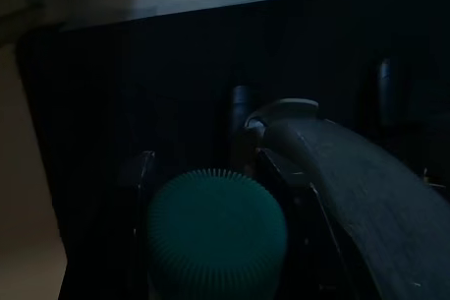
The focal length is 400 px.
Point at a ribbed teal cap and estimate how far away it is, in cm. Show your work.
Location: (217, 239)
Opposite edges: (148, 249), (286, 249)
Size in the image = 286 - 148 = 138 px
True size ≈ 2.6 cm
Depth = focal length * true size / size in the image = 400 * 2.6 / 138 = 7.5 cm
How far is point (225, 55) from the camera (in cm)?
62.3
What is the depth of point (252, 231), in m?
0.074
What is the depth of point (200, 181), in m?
0.082
